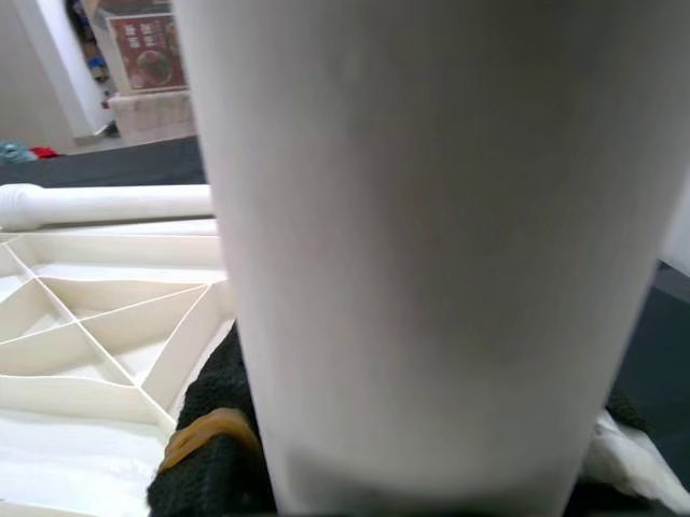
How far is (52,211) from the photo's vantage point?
0.411m

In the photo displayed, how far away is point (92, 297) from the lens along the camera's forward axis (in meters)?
0.319

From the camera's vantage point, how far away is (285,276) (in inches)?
2.12

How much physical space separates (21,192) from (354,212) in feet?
1.570

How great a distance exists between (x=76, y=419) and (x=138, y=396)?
37mm

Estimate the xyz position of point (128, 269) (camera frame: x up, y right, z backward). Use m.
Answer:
(-0.012, -0.174, -0.358)

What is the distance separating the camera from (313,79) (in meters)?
0.042

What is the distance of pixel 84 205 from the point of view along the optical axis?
407 mm

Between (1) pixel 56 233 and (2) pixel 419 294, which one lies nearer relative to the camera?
(2) pixel 419 294

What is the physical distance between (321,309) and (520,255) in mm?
24

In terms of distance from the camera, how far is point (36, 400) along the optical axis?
23.9cm

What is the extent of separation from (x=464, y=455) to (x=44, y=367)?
289 millimetres

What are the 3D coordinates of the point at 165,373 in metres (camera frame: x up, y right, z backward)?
(-0.069, -0.102, -0.254)

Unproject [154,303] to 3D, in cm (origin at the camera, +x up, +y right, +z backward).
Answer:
(-3.2, -12.4, -29.1)

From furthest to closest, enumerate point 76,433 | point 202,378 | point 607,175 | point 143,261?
point 143,261 > point 76,433 > point 202,378 > point 607,175

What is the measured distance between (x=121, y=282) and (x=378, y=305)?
0.310 m

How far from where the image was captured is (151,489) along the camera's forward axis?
0.061 metres

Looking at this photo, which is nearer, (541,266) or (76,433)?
(541,266)

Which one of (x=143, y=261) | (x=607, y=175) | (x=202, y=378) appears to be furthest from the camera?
(x=143, y=261)

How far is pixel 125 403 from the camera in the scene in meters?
0.231

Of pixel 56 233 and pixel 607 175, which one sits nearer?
pixel 607 175

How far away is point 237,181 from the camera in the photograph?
5.3 cm
